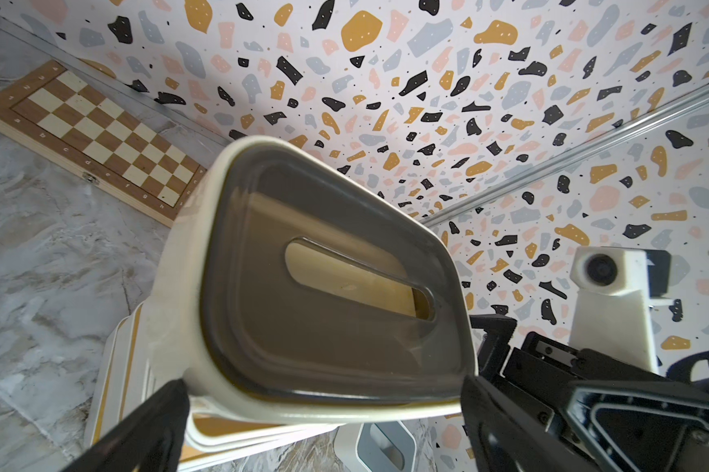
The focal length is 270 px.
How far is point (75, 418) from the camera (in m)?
0.315
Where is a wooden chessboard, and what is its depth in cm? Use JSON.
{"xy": [51, 112], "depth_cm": 36.8}
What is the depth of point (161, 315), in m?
0.102
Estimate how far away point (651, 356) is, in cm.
17.6
